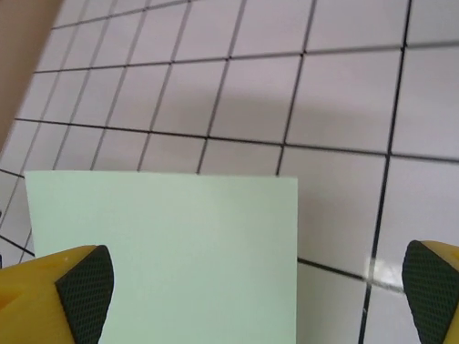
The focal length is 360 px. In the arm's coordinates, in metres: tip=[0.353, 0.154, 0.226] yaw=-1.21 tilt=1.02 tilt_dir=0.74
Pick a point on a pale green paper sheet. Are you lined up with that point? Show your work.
Pale green paper sheet: at (201, 246)
Going straight down, the gripper lands at: (410, 285)
Offset right in the image ≈ -0.108 m
Offset up in the image ≈ 0.026 m
Image right, in the arm's axes = (cos(yaw), sin(yaw)) = (cos(-1.21), sin(-1.21)) = (0.353, -0.936)
Image up, in the arm's axes = (-sin(yaw), cos(yaw)) = (0.936, 0.353)
Move = offset right · image right + offset up · image up = -0.108 · (0.353, -0.936) + 0.026 · (0.936, 0.353) = (-0.014, 0.110) m
Target = tip + move = (0.353, 0.154) + (-0.014, 0.110) = (0.339, 0.264) m
Length of the move = √((-0.014)² + 0.110²) = 0.111 m
Lined up (within 0.02 m)? 0.111 ≥ 0.02, so no
